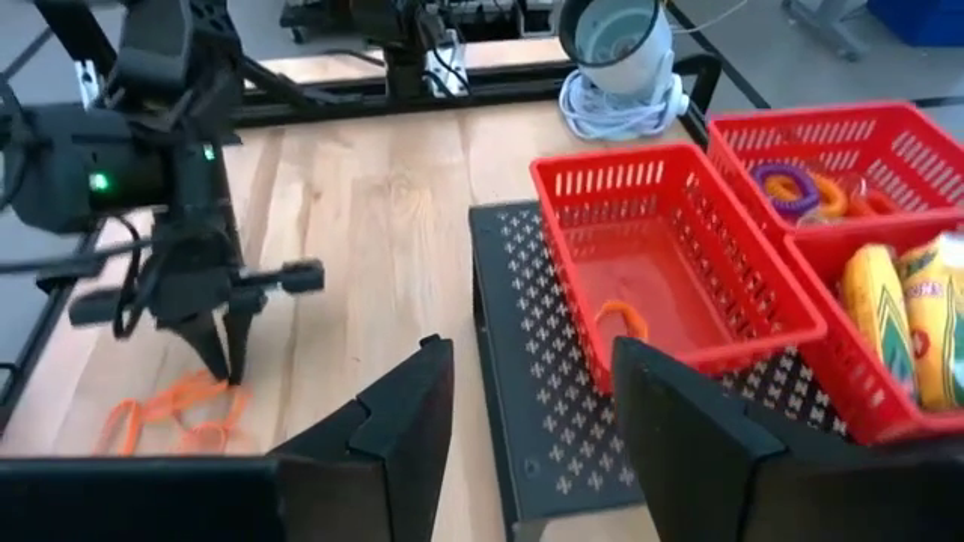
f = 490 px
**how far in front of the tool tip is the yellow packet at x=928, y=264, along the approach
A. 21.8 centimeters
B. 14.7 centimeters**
B

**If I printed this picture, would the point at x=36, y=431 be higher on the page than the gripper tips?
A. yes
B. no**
B

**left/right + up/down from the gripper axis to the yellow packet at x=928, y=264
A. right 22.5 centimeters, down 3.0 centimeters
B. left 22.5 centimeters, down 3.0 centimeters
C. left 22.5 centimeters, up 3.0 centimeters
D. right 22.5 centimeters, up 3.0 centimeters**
A

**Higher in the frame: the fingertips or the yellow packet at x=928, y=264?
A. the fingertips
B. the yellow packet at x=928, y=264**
B

